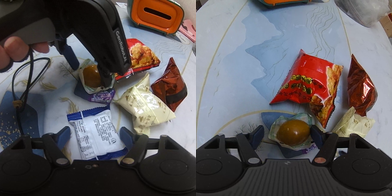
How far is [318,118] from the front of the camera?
14.5 cm

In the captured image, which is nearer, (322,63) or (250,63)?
(322,63)

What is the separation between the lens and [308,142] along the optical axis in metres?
0.144

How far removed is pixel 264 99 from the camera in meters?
0.172

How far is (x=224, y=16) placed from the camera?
0.188 meters

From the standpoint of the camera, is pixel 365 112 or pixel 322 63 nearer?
pixel 322 63

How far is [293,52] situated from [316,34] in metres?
0.083

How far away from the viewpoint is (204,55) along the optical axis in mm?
161

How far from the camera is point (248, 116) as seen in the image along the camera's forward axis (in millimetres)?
161

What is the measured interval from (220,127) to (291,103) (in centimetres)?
12.1

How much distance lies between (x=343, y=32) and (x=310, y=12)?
0.350 ft

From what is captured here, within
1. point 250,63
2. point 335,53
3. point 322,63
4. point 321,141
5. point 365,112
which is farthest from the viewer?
point 335,53

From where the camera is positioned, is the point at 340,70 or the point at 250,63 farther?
the point at 250,63

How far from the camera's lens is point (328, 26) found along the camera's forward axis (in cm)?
24.5

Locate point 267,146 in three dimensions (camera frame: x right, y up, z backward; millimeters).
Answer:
(-40, -74, -158)

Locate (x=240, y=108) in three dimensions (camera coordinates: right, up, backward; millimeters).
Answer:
(-83, -16, -160)

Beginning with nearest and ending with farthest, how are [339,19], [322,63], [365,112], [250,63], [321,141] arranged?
[321,141], [322,63], [365,112], [250,63], [339,19]

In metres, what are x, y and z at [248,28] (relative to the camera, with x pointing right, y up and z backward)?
(-0.094, 0.147, -0.192)

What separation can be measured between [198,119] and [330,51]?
29.0 centimetres

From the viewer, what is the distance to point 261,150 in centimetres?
15.5

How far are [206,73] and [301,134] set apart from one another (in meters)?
0.191

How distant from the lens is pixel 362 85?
155 mm

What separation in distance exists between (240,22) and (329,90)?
0.236m
